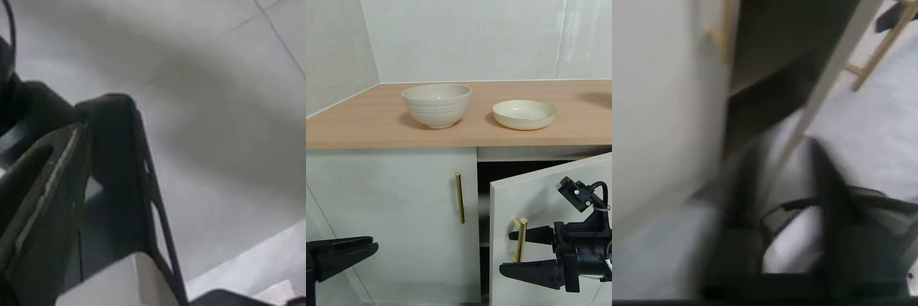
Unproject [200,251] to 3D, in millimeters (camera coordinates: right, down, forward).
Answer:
(90, 181, 1052)

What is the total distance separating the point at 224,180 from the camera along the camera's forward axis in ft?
3.039

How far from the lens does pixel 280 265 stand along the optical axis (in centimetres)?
100.9

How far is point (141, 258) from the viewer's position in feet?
1.455

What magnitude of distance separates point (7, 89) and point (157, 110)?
13.40 inches

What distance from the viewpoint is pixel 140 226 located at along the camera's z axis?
472 mm

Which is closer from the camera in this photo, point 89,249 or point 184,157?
point 89,249

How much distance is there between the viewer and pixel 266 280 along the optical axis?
1.010m

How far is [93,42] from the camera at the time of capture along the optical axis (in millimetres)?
731

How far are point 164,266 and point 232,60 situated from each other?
1.259 feet

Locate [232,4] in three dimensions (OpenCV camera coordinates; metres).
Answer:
(0.098, -0.184, 0.701)

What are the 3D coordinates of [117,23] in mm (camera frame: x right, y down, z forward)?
(-40, -158, 716)

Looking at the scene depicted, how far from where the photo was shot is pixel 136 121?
568mm

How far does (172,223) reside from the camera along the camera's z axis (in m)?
0.992

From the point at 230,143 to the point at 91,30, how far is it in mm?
278

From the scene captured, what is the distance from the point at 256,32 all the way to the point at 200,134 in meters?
0.188

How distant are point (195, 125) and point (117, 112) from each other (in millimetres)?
283

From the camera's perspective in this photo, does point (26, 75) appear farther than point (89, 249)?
Yes

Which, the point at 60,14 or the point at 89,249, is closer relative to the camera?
the point at 89,249

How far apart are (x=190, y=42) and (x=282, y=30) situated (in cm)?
12.1

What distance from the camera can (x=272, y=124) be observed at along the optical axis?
84.6 centimetres
